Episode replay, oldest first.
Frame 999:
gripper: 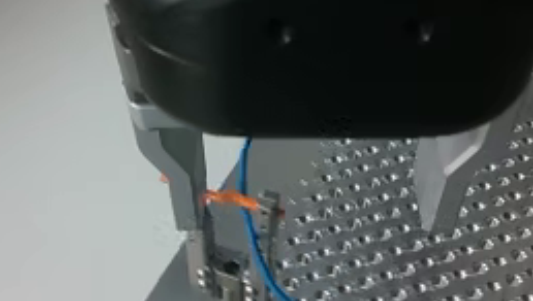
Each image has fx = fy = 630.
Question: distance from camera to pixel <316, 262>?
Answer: 37.9 cm

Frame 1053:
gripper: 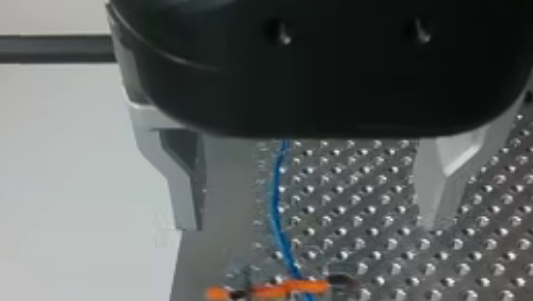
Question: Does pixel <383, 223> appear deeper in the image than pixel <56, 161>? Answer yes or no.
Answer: no

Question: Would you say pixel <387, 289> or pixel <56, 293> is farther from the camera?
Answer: pixel <56, 293>

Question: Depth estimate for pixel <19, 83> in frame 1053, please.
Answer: 180.9 cm

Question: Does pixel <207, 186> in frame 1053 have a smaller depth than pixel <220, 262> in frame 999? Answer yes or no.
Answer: no

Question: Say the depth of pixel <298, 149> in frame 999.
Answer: 45.0 cm

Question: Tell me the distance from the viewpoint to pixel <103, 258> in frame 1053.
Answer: 125.9 cm

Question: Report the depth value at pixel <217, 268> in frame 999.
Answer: 22.9 cm

